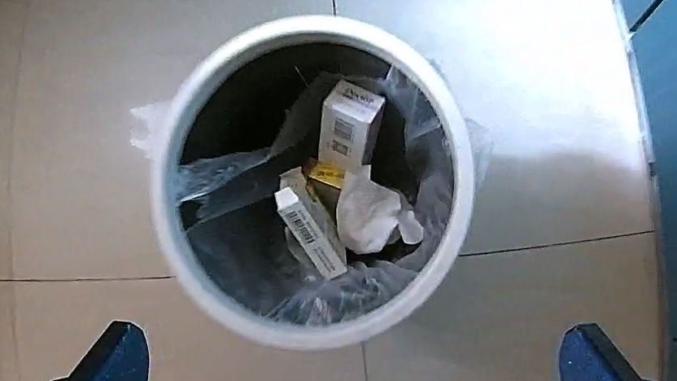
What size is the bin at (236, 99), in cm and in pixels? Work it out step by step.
Actual size ≈ 24.1 cm
Opposite edges: (260, 342), (366, 24)
Size in the image = √((366 - 260)² + (342 - 24)²) = 335 px
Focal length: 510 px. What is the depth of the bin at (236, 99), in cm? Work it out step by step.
Depth = focal length · actual size / size in the image = 510 · 24.1 / 335 = 36.7 cm
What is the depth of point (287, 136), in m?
0.434
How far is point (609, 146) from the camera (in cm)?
55.6
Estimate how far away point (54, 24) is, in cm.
69.9
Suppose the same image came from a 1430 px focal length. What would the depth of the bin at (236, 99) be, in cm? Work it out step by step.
Depth = focal length · actual size / size in the image = 1430 · 24.1 / 335 = 102.9 cm
